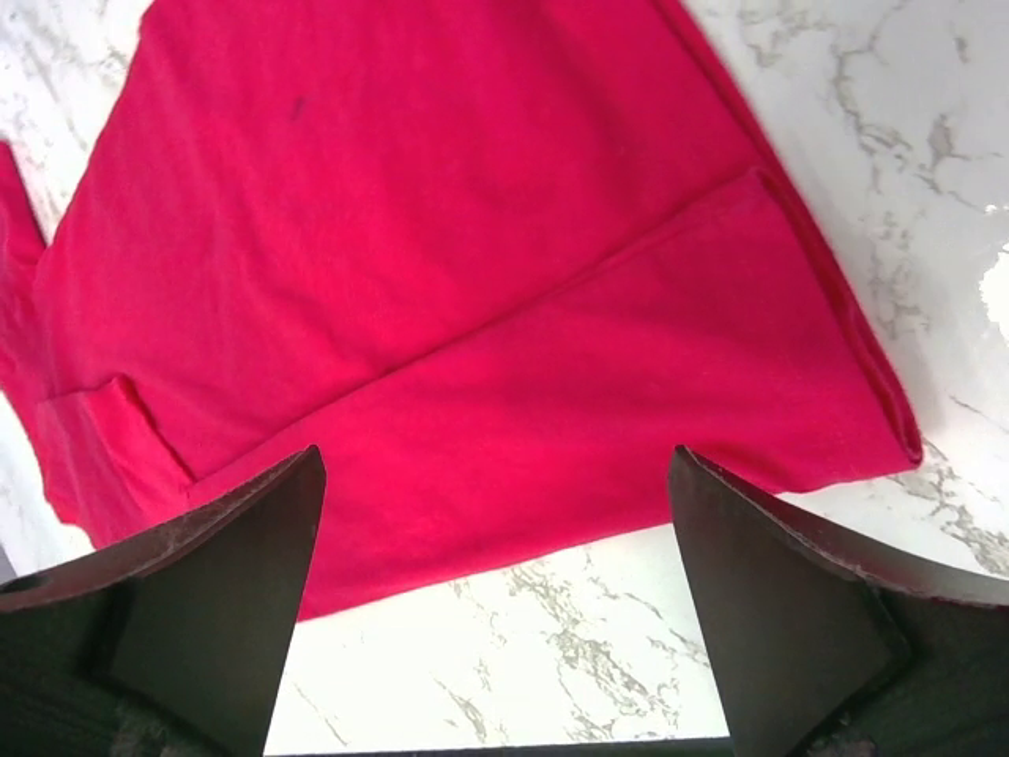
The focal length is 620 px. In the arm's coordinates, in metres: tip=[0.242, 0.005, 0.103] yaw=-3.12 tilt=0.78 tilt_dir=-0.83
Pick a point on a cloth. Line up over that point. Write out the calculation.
Cloth: at (492, 251)
Where the gripper would land: (633, 372)
Error right in the image ≈ -0.061 m
Error up in the image ≈ 0.039 m
Image right, in the arm's axes = (cos(yaw), sin(yaw)) = (cos(-3.12), sin(-3.12)) = (-1.000, -0.022)
Image up, in the arm's axes = (-sin(yaw), cos(yaw)) = (0.022, -1.000)
Move = error right × image right + error up × image up = -0.061 × (-1.000, -0.022) + 0.039 × (0.022, -1.000) = (0.062, -0.038) m
Goal = tip + move = (0.242, 0.005) + (0.062, -0.038) = (0.304, -0.033) m
Distance to move = √(0.062² + (-0.038)²) = 0.073 m
Lined up already (within 0.02 m)? 0.073 ≥ 0.02, so no
